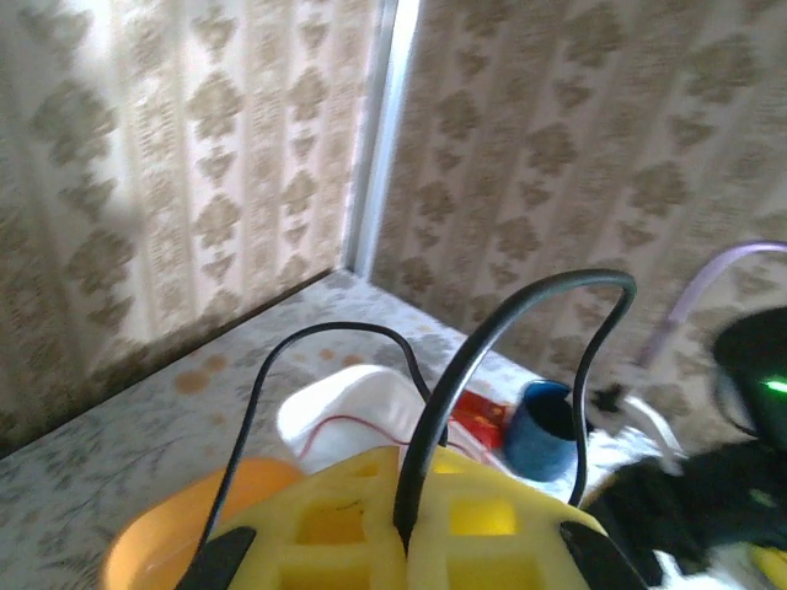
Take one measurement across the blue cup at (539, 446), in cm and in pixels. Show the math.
Real size ≈ 11.1 cm
Opposite edges: (534, 382), (542, 481)
Apparent size = √((542 − 534)² + (481 − 382)²) = 99 px
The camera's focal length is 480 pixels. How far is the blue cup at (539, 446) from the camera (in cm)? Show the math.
Depth = focal length × real size ÷ apparent size = 480 × 11.1 ÷ 99 = 53.8 cm
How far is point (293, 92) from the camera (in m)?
0.579
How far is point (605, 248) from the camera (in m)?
0.636
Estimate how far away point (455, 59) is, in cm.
64.5
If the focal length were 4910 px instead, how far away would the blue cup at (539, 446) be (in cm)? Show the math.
Depth = focal length × real size ÷ apparent size = 4910 × 11.1 ÷ 99 = 550.5 cm
